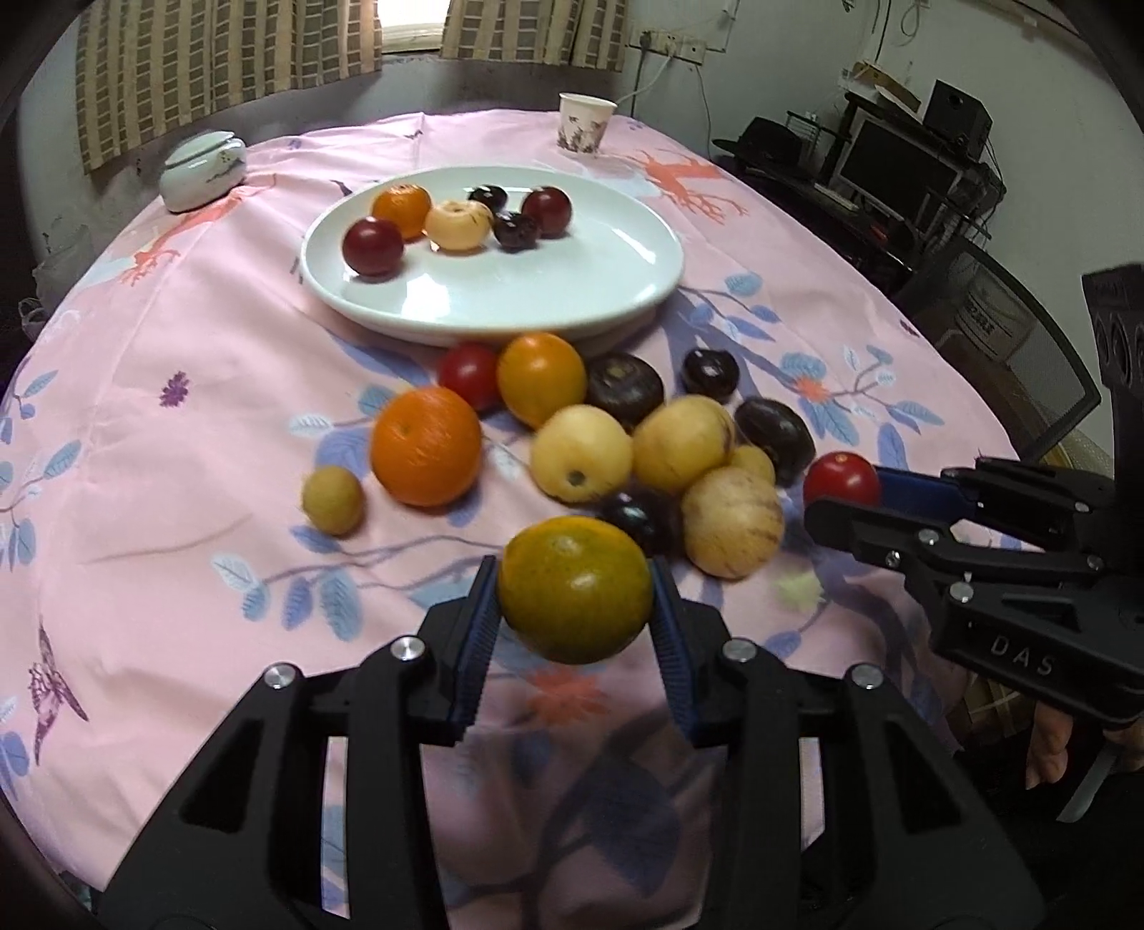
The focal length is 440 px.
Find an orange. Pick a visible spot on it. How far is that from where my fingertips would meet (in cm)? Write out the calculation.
Where the fingertips would meet: at (571, 569), depth ≈ 13.1 cm
Orange: at (427, 434), depth ≈ 15.0 cm
Ahead = object depth − fingertip depth = 15.0 − 13.1 = 1.9 cm
Right of the fingertips ≈ -5.1 cm
Down from the fingertips ≈ -4.2 cm
Total distance = √(ahead² + right² + down²) = √(1.9² + (-5.1)² + (-4.2)²) = 6.9 cm
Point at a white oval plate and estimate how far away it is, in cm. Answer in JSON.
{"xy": [617, 260], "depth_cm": 29.5}
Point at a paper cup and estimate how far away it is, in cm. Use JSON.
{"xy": [585, 117], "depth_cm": 42.2}
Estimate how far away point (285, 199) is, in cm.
33.9
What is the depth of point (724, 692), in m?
0.069
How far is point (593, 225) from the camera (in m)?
0.320
